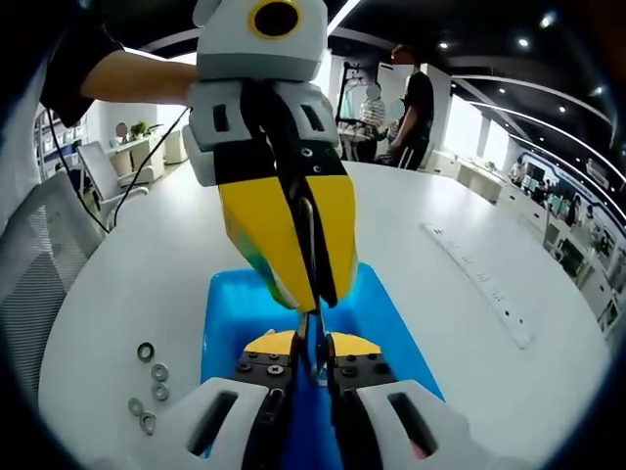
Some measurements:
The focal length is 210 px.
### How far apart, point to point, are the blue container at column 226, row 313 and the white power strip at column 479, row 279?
About 329 millimetres

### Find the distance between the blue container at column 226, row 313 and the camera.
About 137 millimetres

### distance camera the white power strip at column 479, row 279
About 234 millimetres

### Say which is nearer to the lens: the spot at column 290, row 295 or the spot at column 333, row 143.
The spot at column 290, row 295

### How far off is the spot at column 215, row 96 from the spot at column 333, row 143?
About 68 millimetres

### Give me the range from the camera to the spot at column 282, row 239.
About 65 millimetres

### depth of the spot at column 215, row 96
About 80 millimetres

